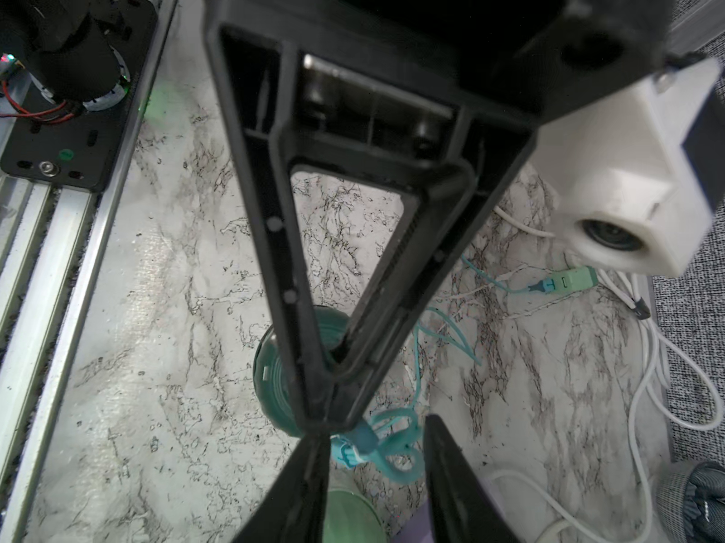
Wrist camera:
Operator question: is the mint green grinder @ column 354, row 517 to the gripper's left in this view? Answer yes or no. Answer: Yes.
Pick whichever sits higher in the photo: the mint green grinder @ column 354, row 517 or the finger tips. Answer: The finger tips.
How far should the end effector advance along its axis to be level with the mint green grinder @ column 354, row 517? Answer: 5.2 cm.
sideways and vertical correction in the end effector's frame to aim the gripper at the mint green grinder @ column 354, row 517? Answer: Left: 1.7 cm / down: 15.1 cm.
